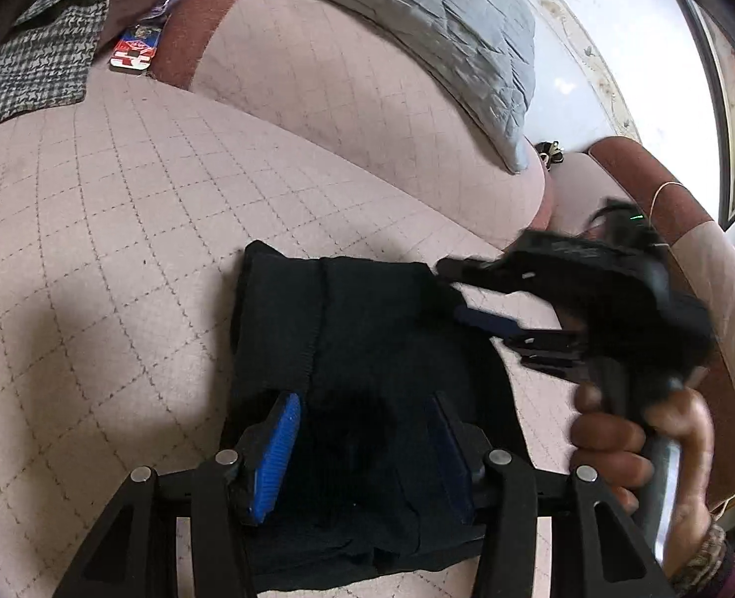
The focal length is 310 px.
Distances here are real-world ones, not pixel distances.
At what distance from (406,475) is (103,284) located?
0.589ft

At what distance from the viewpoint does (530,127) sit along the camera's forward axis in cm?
64.9

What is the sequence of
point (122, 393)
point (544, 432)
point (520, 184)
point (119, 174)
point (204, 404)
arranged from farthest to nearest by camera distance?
point (520, 184)
point (544, 432)
point (119, 174)
point (204, 404)
point (122, 393)

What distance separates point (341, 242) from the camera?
0.826 feet

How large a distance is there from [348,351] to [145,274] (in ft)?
0.384

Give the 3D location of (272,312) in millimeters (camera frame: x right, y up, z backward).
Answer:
(-42, -6, -131)

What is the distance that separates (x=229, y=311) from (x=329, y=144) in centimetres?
32.0

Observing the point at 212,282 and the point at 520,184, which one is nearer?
the point at 212,282

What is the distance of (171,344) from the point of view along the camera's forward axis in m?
0.125

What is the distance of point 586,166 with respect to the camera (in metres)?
0.636

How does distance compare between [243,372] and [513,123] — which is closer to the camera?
[243,372]

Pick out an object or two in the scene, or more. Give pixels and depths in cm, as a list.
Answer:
- pants [366,362]: 14.8 cm
- pink quilted sofa seat [118,223]: 13.3 cm

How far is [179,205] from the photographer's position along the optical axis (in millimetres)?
170

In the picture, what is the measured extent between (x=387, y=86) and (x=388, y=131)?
0.068 m

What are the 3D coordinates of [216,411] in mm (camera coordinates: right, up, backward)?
(-70, -51, -122)

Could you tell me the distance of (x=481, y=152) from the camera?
0.427 m

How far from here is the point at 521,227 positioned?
1.777 feet

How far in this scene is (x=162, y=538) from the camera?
0.043m
